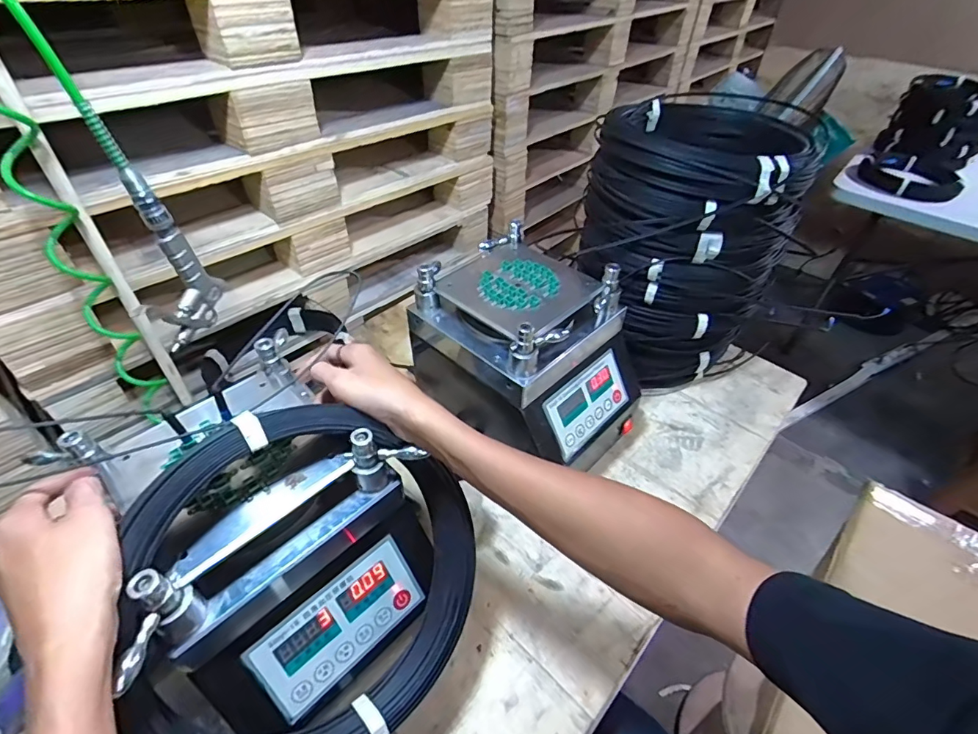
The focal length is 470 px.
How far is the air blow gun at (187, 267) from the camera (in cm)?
47.9
